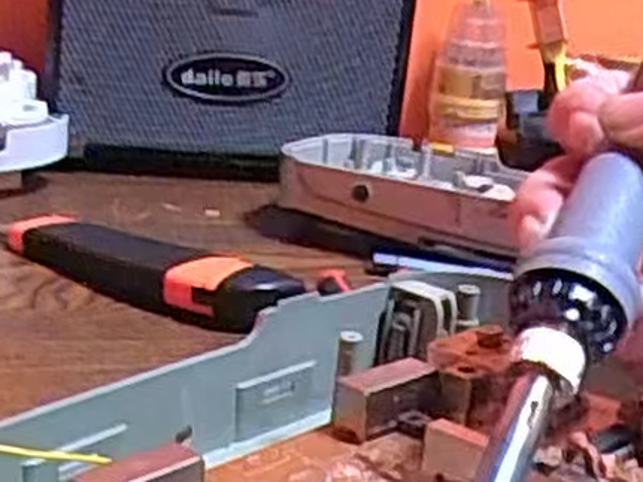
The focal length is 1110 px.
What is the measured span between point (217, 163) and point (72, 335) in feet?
0.84

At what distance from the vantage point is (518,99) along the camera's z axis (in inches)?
29.56

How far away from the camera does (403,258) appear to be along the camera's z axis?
512mm

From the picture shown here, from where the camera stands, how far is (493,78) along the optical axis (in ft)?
2.44

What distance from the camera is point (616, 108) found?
9.11 inches

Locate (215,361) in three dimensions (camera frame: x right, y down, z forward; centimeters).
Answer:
(-2.8, 3.2, 29.2)

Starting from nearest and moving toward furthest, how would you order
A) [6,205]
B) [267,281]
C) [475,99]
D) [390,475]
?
[390,475] → [267,281] → [6,205] → [475,99]

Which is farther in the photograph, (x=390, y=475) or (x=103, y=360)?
(x=103, y=360)

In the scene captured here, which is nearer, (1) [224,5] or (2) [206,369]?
(2) [206,369]

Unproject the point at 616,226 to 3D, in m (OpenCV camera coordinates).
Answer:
(0.057, -0.003, 0.220)

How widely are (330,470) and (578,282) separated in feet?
0.20

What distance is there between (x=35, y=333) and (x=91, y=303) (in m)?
0.04

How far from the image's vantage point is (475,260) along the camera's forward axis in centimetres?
51.9

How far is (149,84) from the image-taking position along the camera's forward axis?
62.7cm

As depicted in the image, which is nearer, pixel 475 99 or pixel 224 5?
pixel 224 5

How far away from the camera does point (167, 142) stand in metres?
0.64

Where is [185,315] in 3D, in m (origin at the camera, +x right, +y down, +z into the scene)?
(-0.054, 0.029, 0.434)

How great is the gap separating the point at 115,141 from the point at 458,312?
0.34m

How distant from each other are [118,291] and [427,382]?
234mm

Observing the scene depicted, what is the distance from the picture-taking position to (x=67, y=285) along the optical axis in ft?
1.50

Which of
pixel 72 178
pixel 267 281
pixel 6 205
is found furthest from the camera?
pixel 72 178

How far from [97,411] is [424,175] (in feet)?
1.25

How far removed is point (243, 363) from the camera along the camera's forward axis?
0.30 metres
